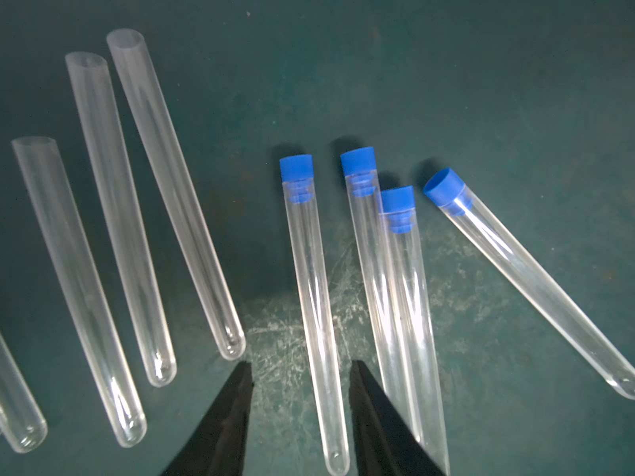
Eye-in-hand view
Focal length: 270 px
The length of the smooth blue flanged stopper at (398, 200) is about 22 millimetres.
The width across the smooth blue flanged stopper at (398, 200) works out to 14 millimetres.
The z-distance from the camera to the test tube at (445, 189) is 125 millimetres.
The range from the camera to the smooth blue flanged stopper at (398, 200) is 127 millimetres.
